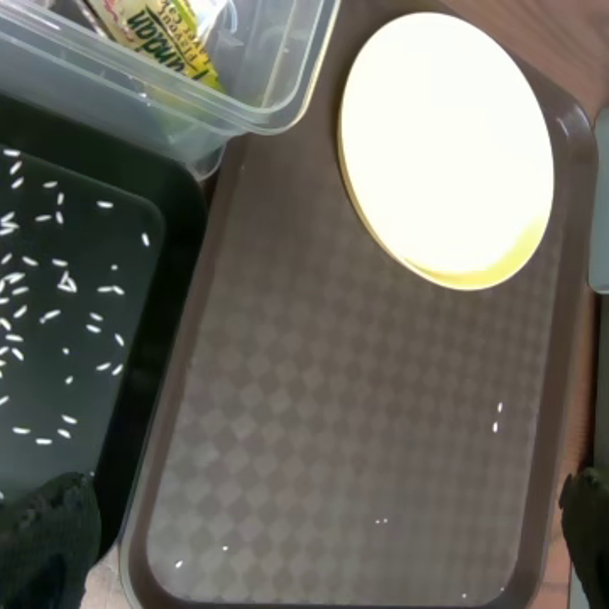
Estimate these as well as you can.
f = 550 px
Question: How far must the arm move sideways so the gripper is aligned with the brown tray at pixel (335, 489)?
Answer: Right by 0.5 centimetres.

Question: Robot, how far forward along the gripper's axis is the brown tray at pixel (335, 489) from your fingertips?
Options: 10.1 centimetres | 17.6 centimetres
Answer: 17.6 centimetres

